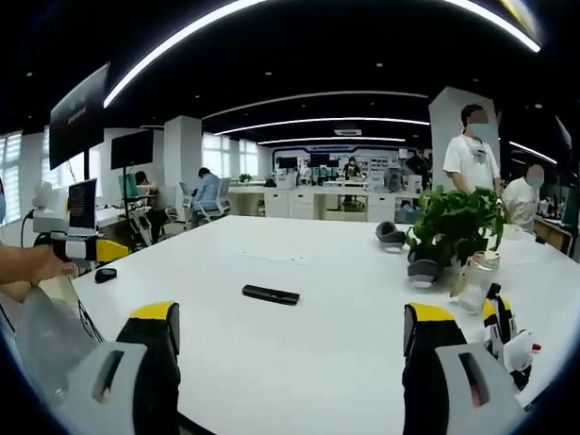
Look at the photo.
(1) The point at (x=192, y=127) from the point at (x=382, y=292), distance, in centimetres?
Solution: Roughly 472.5 cm.
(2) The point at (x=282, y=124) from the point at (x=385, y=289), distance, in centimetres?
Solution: Roughly 454.8 cm.
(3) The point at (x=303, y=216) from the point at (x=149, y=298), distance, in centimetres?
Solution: Roughly 252.2 cm.
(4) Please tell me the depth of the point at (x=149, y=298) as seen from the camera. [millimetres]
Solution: Roughly 413 mm.
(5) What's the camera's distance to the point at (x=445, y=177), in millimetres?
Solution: Roughly 2110 mm.
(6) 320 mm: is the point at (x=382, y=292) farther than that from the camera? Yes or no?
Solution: Yes.
